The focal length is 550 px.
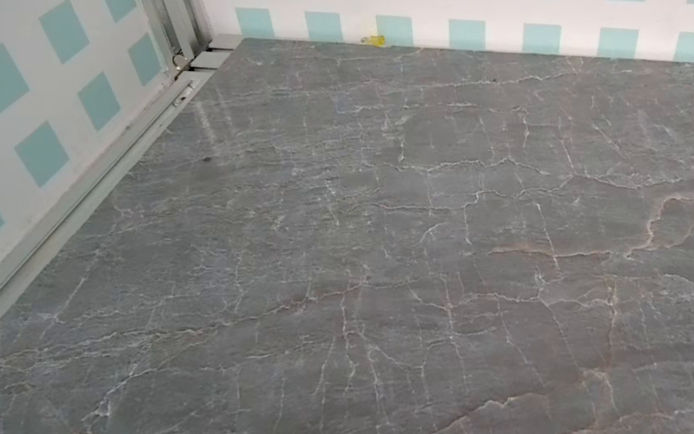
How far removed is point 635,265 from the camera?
0.24m

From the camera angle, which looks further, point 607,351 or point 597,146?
point 597,146

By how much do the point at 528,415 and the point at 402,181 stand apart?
0.15 metres

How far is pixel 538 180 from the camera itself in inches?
11.44

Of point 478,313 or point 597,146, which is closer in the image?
point 478,313

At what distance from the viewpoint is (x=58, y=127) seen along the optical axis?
42.2cm

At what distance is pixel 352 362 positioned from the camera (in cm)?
23.2

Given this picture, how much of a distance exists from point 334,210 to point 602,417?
6.49 inches

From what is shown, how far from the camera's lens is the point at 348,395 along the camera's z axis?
222mm

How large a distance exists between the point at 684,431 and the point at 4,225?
0.39m

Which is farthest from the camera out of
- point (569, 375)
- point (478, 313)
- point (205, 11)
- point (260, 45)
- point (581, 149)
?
point (205, 11)

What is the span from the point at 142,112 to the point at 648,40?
1.322ft

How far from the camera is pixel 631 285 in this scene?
0.23 meters

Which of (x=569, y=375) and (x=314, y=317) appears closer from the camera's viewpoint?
(x=569, y=375)

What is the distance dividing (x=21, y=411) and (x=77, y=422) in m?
0.02

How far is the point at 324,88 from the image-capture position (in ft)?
1.28

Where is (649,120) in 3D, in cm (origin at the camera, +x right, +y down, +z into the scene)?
(18.8, -5.7, 31.2)

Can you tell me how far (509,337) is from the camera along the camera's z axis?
22.5cm

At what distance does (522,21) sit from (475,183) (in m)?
0.19

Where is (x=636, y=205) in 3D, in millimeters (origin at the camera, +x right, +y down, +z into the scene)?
(152, -6, 264)

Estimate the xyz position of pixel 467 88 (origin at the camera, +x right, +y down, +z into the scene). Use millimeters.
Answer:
(84, -80, 364)

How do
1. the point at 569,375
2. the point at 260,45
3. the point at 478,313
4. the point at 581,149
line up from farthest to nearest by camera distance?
1. the point at 260,45
2. the point at 581,149
3. the point at 478,313
4. the point at 569,375

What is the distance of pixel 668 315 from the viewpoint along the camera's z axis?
0.22 metres
